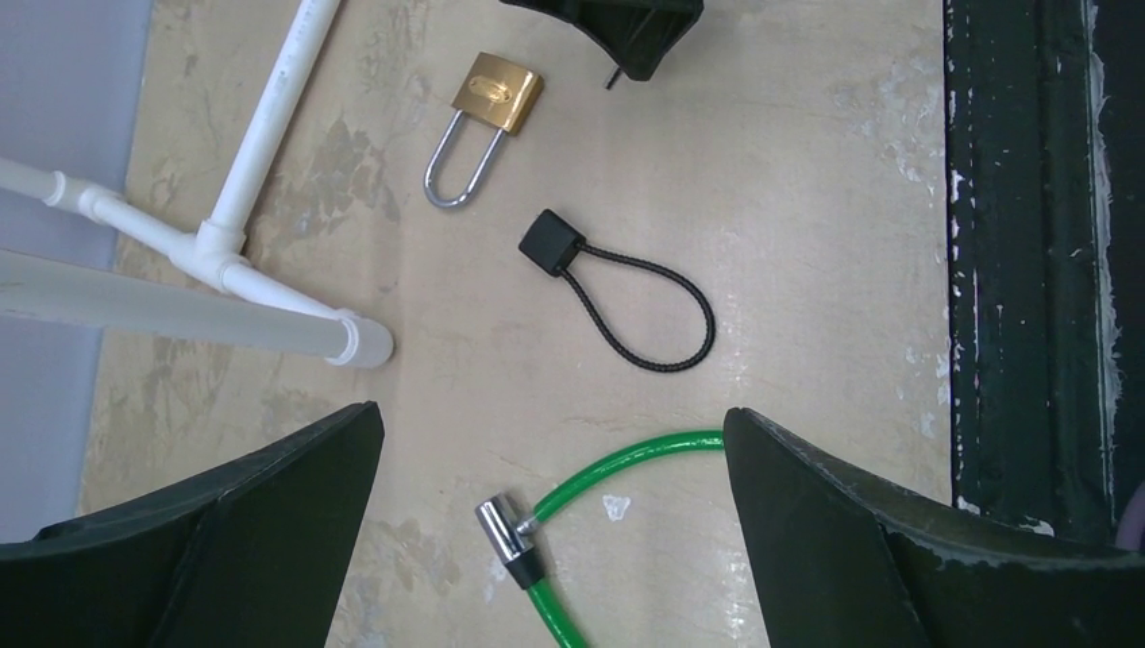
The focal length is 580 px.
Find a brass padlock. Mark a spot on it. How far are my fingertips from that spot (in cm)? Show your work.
Where the fingertips would meet: pixel (550, 424), depth ≈ 14.8 cm
Brass padlock: pixel (498, 93), depth ≈ 40.6 cm
Ahead = object depth − fingertip depth = 40.6 − 14.8 = 25.8 cm
Right of the fingertips ≈ -5.0 cm
Down from the fingertips ≈ -18.9 cm
Total distance = √(ahead² + right² + down²) = √(25.8² + (-5.0)² + (-18.9)²) = 32.4 cm
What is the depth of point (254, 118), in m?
0.473
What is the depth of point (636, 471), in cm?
35.3
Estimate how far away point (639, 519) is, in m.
0.349
